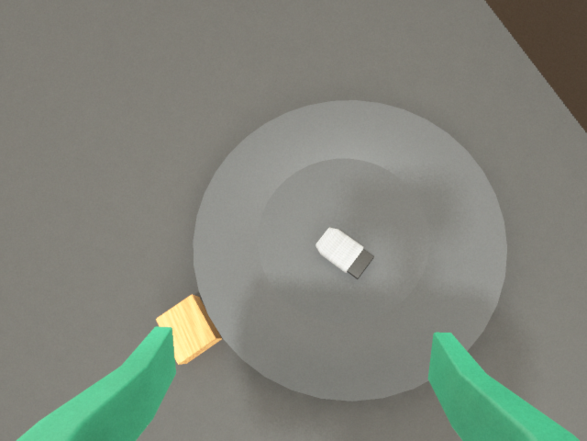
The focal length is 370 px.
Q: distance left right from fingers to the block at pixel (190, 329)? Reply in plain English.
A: From here, 7.6 centimeters left.
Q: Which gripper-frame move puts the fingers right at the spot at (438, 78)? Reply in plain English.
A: 11.4 centimeters right, 11.7 centimeters up and 21.2 centimeters forward to get there.
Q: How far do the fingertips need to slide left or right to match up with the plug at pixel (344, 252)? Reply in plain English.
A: 3.0 centimeters right to line up with the plug at pixel (344, 252).
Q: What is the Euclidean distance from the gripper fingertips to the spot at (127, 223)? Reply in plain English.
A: About 22.6 centimeters from the spot at (127, 223).
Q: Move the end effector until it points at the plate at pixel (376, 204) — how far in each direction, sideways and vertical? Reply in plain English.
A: 5.6 centimeters right and 2.3 centimeters up.
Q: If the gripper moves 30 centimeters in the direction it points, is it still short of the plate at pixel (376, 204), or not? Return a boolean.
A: false
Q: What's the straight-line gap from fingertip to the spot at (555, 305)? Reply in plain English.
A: Around 19.9 centimeters to the spot at (555, 305).
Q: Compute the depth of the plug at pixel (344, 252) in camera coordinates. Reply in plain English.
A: I'd estimate 26.0 centimeters.
